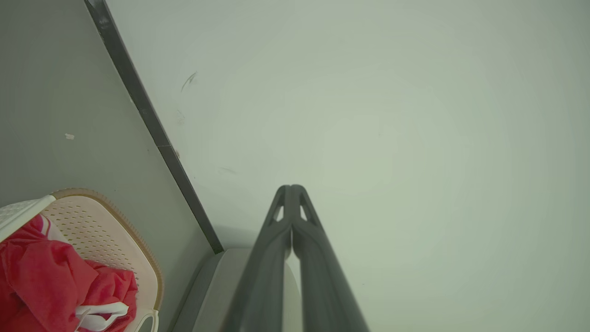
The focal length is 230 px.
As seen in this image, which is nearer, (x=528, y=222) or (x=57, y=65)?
(x=57, y=65)

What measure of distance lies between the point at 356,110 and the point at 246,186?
0.383 m

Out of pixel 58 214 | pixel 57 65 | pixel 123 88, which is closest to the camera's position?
pixel 58 214

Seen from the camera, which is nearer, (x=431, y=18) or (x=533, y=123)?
(x=431, y=18)

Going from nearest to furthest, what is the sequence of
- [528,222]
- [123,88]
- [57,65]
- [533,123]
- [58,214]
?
[58,214] → [57,65] → [533,123] → [123,88] → [528,222]

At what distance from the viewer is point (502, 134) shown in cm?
48.4

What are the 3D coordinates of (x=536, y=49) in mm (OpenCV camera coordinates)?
(445, -206, 385)

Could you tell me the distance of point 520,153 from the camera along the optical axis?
0.500 meters

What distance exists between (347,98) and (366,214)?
35.6 cm

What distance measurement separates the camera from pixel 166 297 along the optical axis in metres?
0.619

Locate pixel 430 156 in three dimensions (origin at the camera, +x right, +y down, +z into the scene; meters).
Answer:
(0.331, -0.011, 0.544)

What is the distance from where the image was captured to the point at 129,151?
1.778ft

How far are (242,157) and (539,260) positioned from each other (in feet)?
3.221

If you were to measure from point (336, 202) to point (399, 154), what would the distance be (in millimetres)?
224

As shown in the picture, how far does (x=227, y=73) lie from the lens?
0.508 meters

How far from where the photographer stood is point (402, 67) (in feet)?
1.481

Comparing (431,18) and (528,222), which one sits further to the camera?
(528,222)

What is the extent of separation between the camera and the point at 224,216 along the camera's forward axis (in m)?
0.764

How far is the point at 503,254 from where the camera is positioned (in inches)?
26.76

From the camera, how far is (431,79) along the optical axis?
0.453m

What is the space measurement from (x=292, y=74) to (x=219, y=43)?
16.8cm

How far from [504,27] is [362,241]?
63.8cm

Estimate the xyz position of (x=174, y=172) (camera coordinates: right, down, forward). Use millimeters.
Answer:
(-359, 37, 677)
